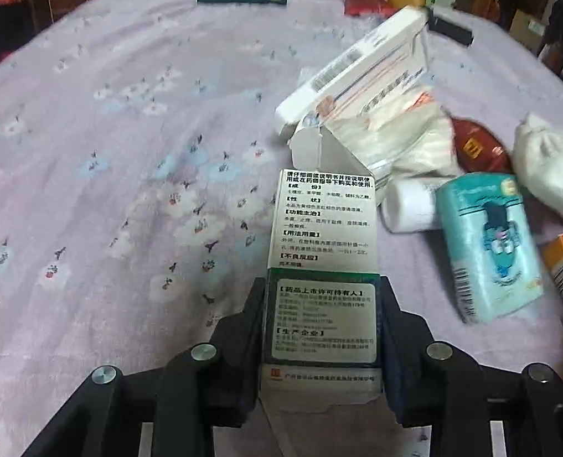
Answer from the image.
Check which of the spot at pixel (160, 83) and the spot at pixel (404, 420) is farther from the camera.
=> It would be the spot at pixel (160, 83).
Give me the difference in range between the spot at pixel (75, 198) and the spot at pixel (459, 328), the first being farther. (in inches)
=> 1.7 inches.
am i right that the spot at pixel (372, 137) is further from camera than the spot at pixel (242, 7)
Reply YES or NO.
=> NO
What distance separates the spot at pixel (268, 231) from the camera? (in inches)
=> Depth: 7.4 inches.
